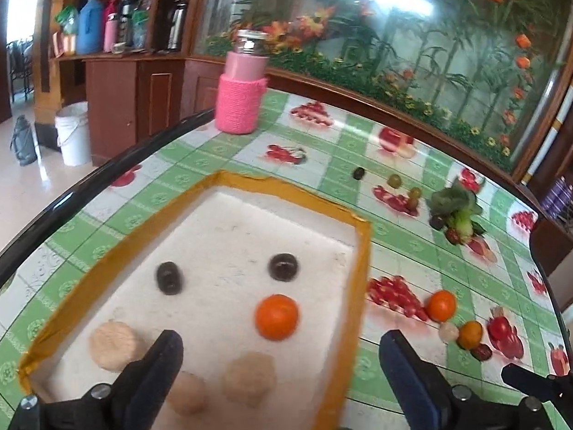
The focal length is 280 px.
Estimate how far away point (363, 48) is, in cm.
96.8
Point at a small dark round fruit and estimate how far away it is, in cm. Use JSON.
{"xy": [168, 272], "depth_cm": 20.8}
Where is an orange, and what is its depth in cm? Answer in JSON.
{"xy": [278, 313], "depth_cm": 20.2}
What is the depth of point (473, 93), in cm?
93.6
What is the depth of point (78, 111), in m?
1.272
